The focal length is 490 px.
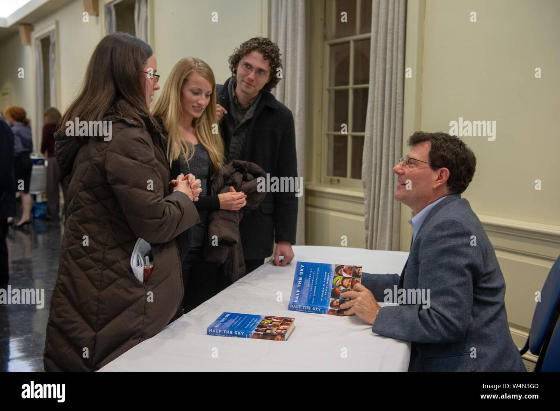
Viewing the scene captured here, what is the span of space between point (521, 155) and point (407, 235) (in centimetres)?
103

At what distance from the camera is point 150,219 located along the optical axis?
1475 millimetres

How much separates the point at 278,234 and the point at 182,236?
2.80 feet

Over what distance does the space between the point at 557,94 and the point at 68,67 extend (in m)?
9.40

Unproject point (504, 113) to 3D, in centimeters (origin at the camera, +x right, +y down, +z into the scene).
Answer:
(139, -57, 304)

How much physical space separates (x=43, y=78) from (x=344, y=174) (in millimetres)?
9524

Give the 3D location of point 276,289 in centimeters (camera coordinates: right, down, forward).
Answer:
(-2, 35, 205)

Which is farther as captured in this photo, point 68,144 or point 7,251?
point 7,251

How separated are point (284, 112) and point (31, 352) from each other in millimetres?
2341

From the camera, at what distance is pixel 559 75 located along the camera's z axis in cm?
276

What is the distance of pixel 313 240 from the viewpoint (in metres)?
4.80

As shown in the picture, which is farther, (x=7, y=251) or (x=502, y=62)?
(x=7, y=251)

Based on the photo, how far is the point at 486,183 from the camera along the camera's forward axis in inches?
126

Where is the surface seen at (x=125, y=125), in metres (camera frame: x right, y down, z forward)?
(-0.47, -0.24, 1.50)

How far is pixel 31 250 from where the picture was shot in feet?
20.2

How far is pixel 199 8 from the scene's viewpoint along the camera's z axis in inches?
230

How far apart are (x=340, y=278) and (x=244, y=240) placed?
2.68 ft

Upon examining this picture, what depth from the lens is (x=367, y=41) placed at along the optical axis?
432 centimetres

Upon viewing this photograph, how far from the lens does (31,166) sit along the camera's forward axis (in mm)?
7141

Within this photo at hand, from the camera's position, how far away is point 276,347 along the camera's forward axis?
147 cm

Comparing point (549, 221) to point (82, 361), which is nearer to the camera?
point (82, 361)

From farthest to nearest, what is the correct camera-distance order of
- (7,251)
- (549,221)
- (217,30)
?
(217,30) → (7,251) → (549,221)

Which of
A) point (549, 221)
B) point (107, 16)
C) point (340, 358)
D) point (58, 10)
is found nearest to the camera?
point (340, 358)
